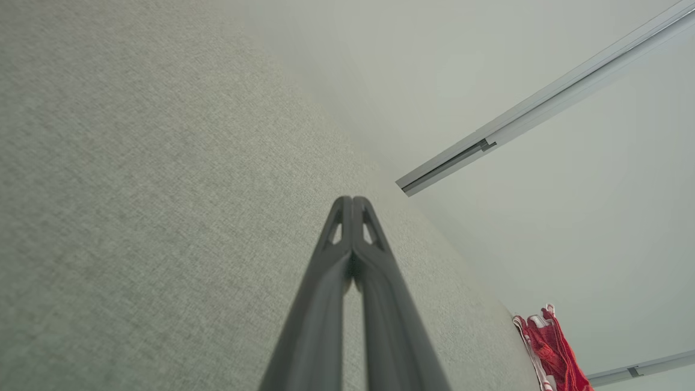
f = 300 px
<question>Compute the depth of the point at column 269, row 268 in camera coordinates.</question>
<answer>198 millimeters.</answer>
<question>The point at column 478, row 266 or the point at column 280, row 136, which one's closer?</question>
<answer>The point at column 280, row 136.</answer>
<question>Using depth, how far is the point at column 269, row 268 from the point at column 490, row 381?</question>
<answer>307 millimeters.</answer>
<question>Range to the point at column 101, row 140?</question>
<answer>161 millimeters.</answer>
<question>Of the two, the point at column 594, row 375 and the point at column 490, row 381, which is closest to the camera?</question>
<answer>The point at column 490, row 381.</answer>
<question>the depth at the point at column 242, row 388?</question>
<answer>155 millimeters.</answer>
<question>What is the distance between the point at column 478, row 266 and the point at column 101, row 140, measured point to point?</question>
<answer>946 millimeters.</answer>
